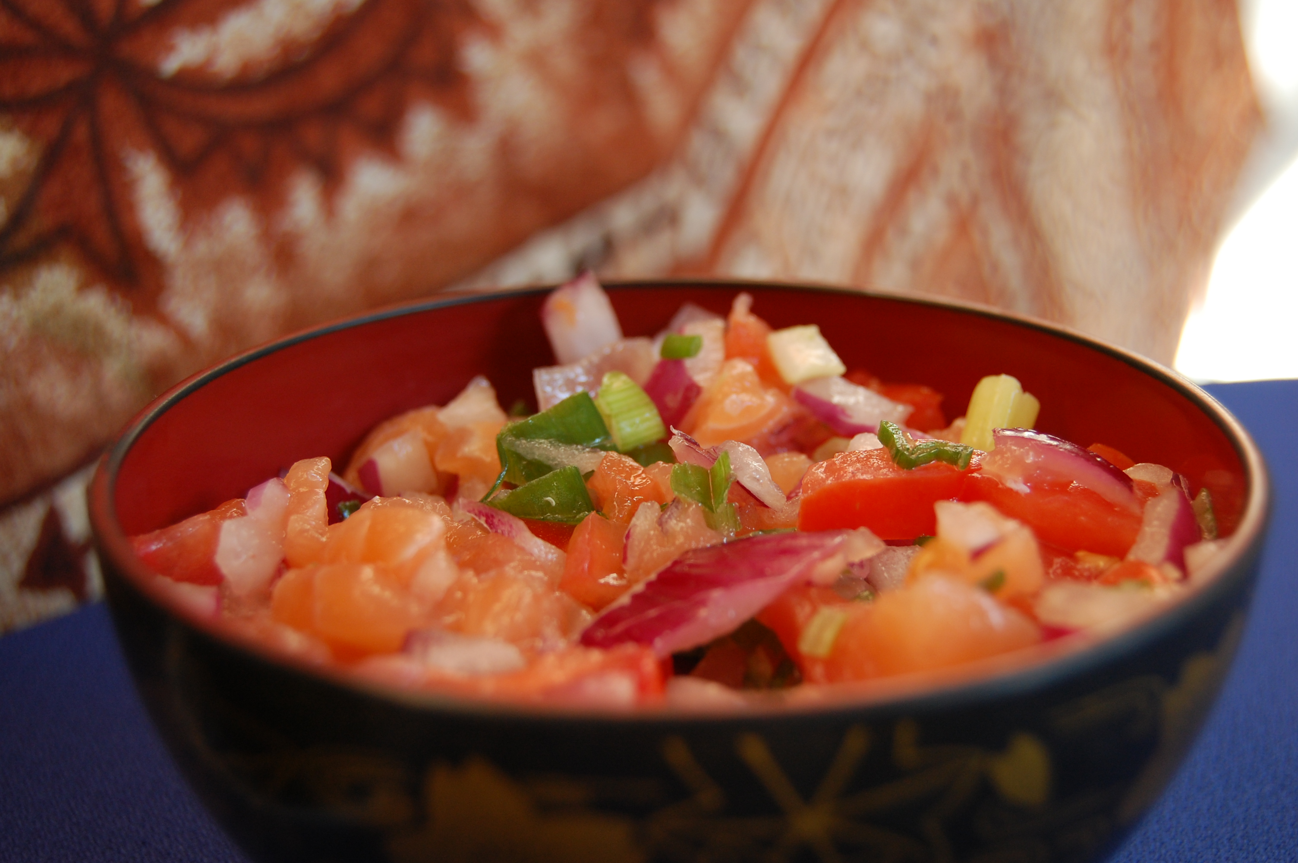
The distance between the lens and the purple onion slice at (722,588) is 15 centimeters.
